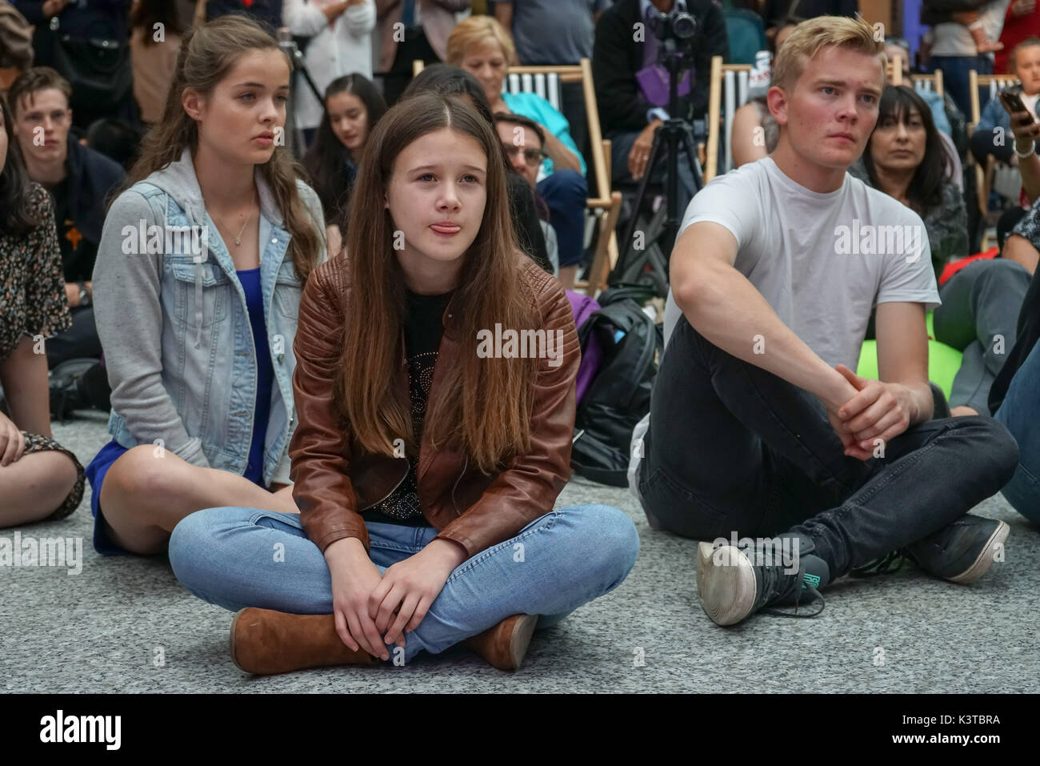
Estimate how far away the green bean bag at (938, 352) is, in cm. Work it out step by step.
Edge pixels: (863, 342), (960, 367)
True size: about 24.9 cm
Size in the image = sqrt((960 - 863)^2 + (367 - 342)^2) = 100 px
Focal length: about 1200 px
Distance = focal length * true size / size in the image = 1200 * 24.9 / 100 = 298.8 cm
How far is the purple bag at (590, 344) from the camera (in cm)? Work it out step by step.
Edge pixels: (567, 290), (578, 402)
True size: about 26.8 cm
Size in the image = sqrt((578 - 567)^2 + (402 - 290)^2) = 113 px
Distance = focal length * true size / size in the image = 1200 * 26.8 / 113 = 284.6 cm
